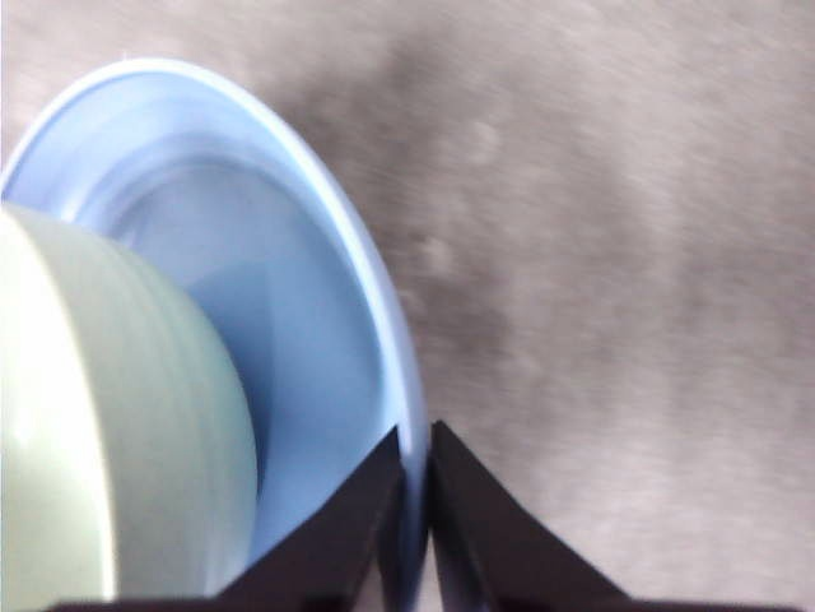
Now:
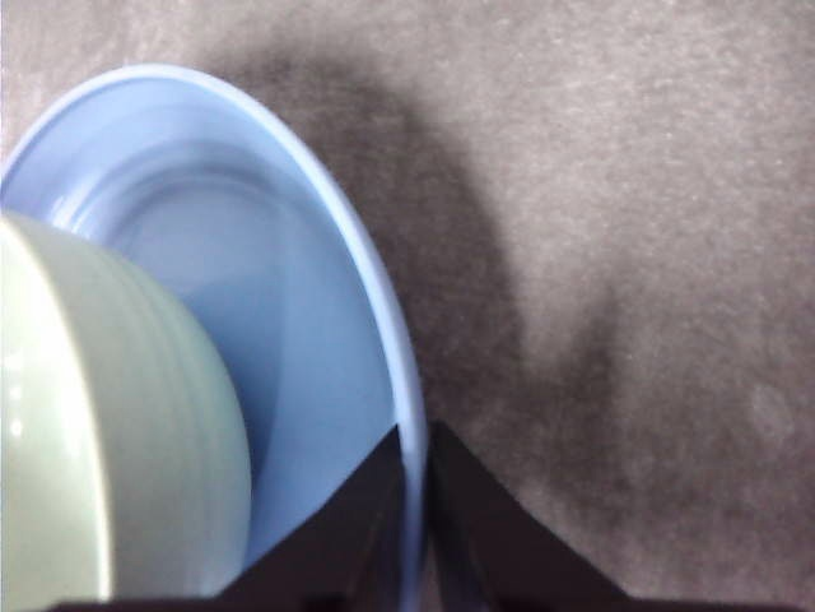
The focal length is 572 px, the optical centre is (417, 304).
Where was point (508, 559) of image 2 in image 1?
on the gripper
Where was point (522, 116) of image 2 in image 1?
hidden
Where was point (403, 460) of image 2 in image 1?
on the gripper
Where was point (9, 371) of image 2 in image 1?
out of view
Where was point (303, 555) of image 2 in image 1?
on the gripper
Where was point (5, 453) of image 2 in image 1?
out of view
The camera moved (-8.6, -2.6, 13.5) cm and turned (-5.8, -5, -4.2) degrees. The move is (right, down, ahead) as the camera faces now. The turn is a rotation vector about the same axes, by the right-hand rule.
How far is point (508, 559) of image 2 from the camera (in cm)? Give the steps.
In image 1: it moves with the camera, so can't triangulate
Estimated depth ≈ 7.3 cm
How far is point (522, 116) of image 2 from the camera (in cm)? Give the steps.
In image 1: hidden, so can't triangulate
Estimated depth ≈ 12.5 cm
